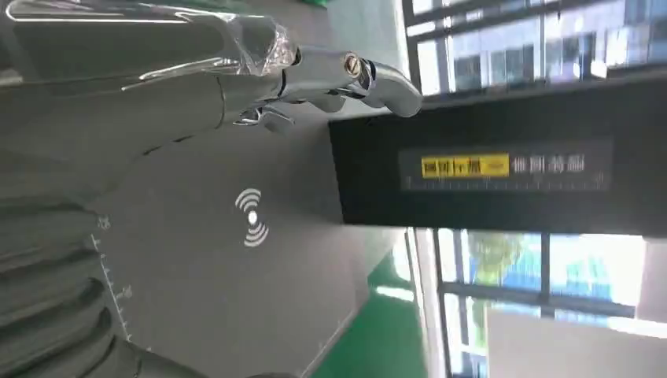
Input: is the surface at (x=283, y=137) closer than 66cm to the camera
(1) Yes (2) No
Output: (1) Yes
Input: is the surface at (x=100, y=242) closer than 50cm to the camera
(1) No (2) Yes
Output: (2) Yes
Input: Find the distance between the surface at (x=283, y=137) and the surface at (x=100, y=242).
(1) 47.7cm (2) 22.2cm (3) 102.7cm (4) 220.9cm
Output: (2) 22.2cm
